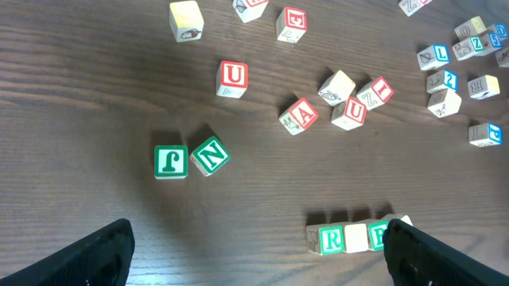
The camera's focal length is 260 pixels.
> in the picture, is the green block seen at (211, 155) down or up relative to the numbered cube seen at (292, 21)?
Down.
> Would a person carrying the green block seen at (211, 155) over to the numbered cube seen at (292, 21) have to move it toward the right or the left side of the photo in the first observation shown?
Right.
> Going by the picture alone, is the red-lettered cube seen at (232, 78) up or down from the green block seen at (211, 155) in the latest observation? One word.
Up.
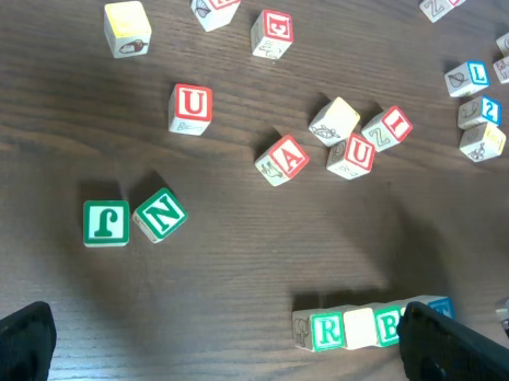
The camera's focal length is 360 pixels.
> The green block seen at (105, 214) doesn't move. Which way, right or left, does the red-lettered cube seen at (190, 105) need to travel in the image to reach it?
Left.
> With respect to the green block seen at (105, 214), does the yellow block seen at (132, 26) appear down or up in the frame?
Up.
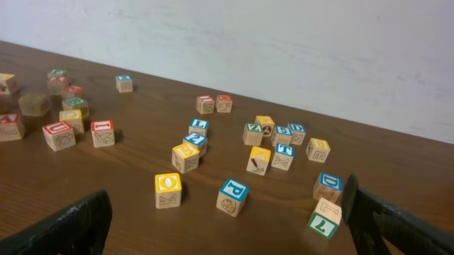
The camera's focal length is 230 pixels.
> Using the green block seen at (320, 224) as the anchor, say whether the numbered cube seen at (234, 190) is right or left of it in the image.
Left.
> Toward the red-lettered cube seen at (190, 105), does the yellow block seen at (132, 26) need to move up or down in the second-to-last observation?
Down.
